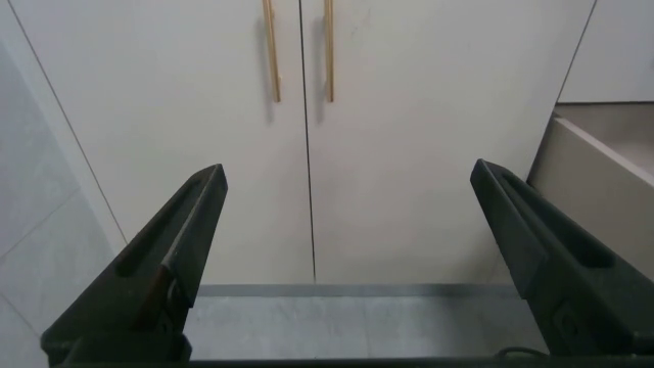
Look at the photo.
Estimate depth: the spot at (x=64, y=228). 572 millimeters
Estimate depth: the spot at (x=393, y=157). 579 millimeters
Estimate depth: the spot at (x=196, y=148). 562 millimeters
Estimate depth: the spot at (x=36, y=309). 518 millimeters
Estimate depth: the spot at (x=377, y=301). 863 millimeters
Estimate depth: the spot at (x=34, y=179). 513 millimeters
